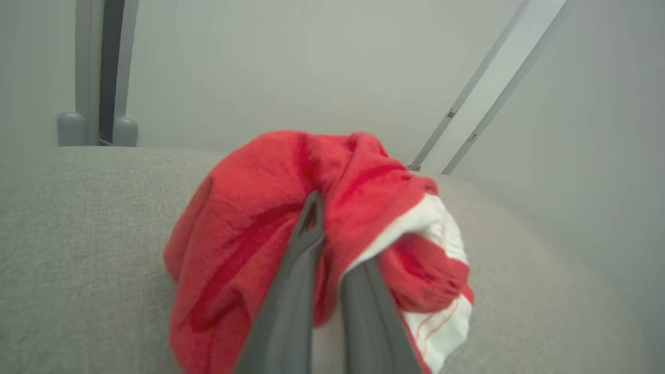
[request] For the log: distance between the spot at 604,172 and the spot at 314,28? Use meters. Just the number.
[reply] 0.819
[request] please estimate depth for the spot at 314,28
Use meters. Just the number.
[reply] 0.565
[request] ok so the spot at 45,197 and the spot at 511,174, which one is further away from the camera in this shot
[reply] spot at 511,174
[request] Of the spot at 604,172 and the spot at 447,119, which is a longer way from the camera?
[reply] spot at 447,119
